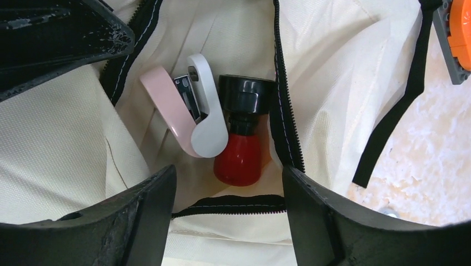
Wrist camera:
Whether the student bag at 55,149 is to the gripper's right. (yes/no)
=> No
